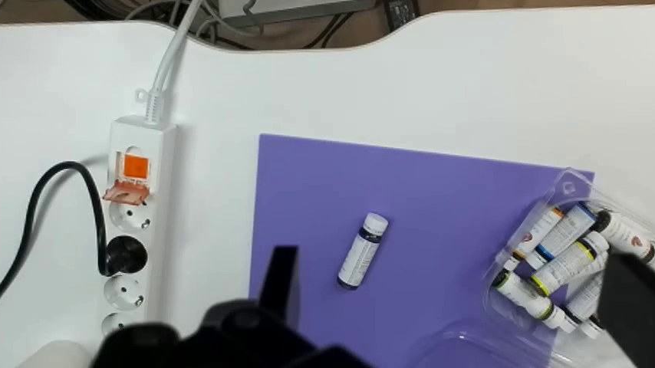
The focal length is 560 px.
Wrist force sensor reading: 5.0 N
[request] please estimate depth for pixel [508, 37]
Round it.
[reply] The camera is 51 centimetres from pixel [508, 37].
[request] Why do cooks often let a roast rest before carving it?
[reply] Resting lets the juices settle back into the meat so that less runs out when it is cut.
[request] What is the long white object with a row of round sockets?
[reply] A power strip
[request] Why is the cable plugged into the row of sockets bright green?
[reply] The cable plugged into the sockets is black, not green.
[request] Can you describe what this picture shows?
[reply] A white table seen from above holds a purple mat with a small labelled bottle on it, a clear container of similar bottles to the right, and a power strip to the left, with dark gripper parts at the bottom and right edges.
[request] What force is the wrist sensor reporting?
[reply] The wrist sensor is reporting a force of 5.0 N.
